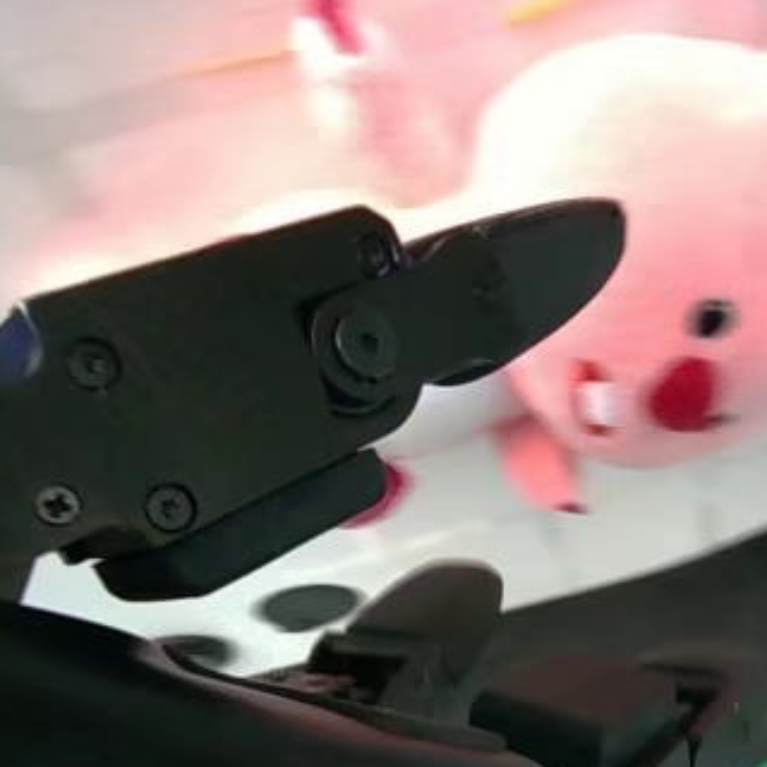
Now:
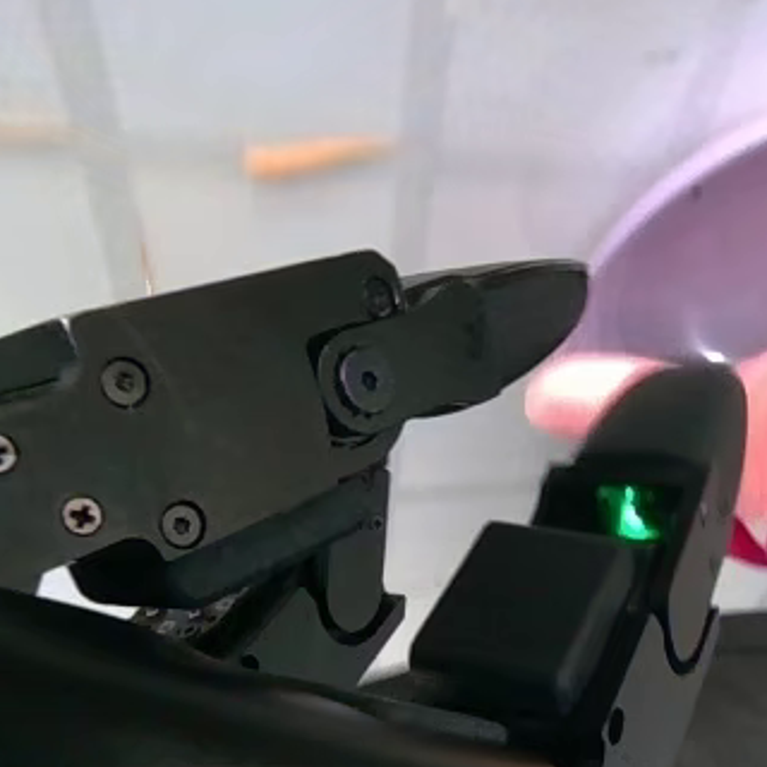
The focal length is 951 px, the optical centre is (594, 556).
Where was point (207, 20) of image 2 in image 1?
out of view
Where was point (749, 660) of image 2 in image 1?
out of view
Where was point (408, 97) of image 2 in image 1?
out of view
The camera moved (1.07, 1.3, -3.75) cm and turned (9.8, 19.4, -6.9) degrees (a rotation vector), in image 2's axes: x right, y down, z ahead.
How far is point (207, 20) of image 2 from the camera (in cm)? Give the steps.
Match in image 1: out of view, so can't triangulate
Depth by eye ≈ 23.5 cm
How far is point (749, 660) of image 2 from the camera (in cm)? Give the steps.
Match in image 1: out of view, so can't triangulate
Depth by eye ≈ 106.8 cm
